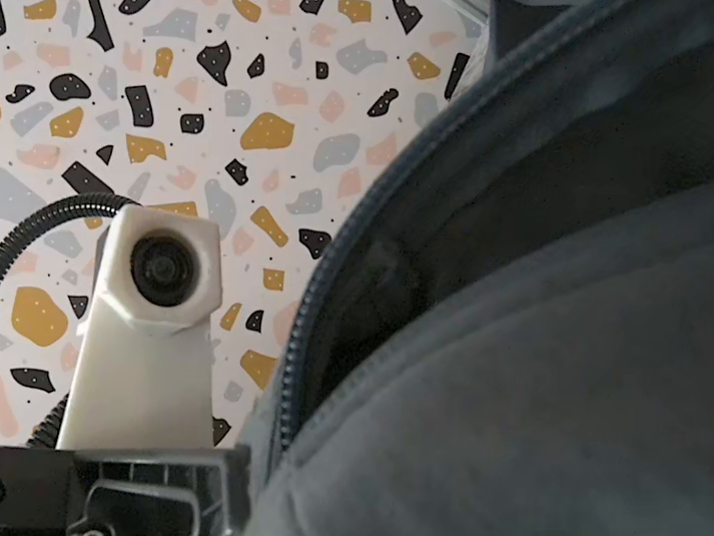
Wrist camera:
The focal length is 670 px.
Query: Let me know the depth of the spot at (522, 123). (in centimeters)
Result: 8.6 cm.
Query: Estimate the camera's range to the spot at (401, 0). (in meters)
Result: 0.831 m.
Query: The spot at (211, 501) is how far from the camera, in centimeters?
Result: 11.1 cm.
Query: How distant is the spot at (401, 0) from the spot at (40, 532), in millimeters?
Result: 768 mm.
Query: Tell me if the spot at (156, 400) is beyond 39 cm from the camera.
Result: No.
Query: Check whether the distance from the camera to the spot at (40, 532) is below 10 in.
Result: Yes.
